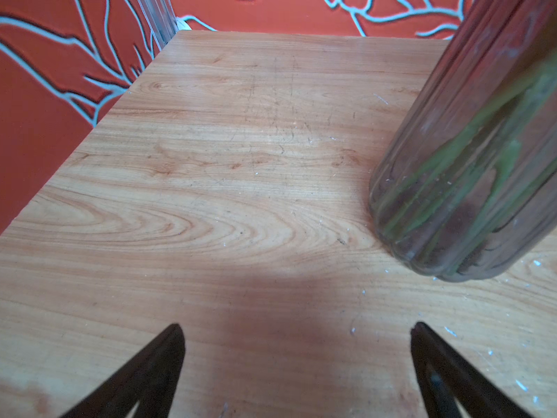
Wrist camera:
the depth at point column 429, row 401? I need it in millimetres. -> 80 millimetres
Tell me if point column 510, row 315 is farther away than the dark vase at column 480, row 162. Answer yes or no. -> yes
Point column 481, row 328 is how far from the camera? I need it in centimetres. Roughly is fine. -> 14 centimetres
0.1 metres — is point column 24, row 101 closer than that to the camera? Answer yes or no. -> no
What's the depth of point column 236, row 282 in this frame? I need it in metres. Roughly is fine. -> 0.17 metres
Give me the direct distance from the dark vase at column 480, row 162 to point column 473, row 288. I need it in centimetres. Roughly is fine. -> 10 centimetres
